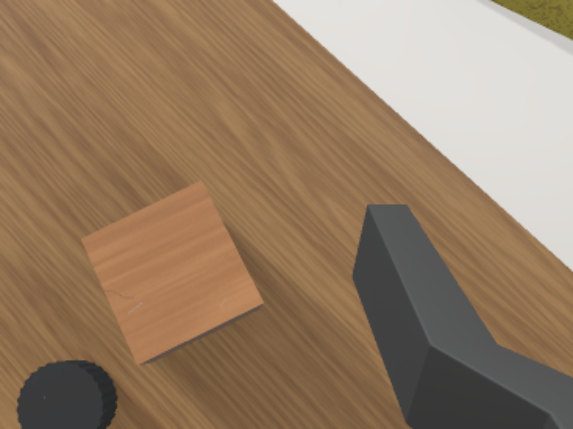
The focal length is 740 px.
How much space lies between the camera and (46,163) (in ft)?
0.829

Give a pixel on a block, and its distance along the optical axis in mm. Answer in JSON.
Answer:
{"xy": [172, 273], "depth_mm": 210}

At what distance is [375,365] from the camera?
0.249m

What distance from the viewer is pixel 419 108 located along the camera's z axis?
26.6 centimetres

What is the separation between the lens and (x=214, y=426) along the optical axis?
24.2 centimetres

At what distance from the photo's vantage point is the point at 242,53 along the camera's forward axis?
265 mm

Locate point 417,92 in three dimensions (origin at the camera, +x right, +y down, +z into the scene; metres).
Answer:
(0.045, -0.043, 0.267)

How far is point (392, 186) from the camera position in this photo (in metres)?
0.260

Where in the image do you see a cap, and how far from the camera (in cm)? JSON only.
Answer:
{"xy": [66, 404], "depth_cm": 21.2}

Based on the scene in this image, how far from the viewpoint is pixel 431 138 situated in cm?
26.4

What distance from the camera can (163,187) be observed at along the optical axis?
0.834ft

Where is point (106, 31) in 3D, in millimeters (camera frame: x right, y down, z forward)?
(-66, -67, 263)
